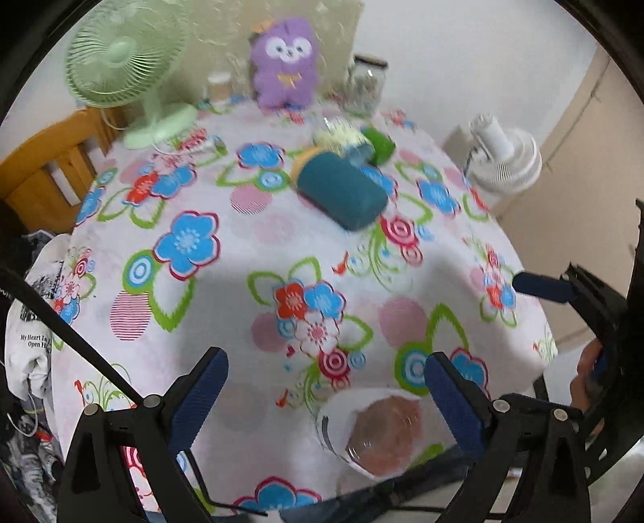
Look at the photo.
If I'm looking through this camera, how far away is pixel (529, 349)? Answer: 25.7 cm
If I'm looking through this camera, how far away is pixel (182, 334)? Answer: 20.5 cm
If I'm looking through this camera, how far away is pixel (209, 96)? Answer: 39.7 cm
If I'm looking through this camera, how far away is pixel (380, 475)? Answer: 11.5 cm
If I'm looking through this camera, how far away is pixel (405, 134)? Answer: 45.4 cm
